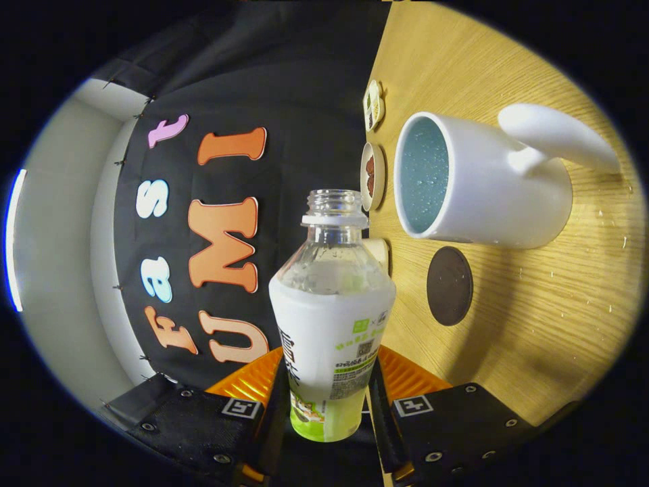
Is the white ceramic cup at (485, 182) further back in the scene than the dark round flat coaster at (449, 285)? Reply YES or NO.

NO

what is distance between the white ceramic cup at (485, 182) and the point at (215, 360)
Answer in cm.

It comes to 110 centimeters.

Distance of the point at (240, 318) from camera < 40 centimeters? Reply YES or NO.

NO

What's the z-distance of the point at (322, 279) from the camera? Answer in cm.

Depth: 9 centimeters.

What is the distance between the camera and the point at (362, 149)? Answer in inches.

27 inches from the camera.

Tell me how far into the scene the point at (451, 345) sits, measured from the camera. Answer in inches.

About 7 inches.

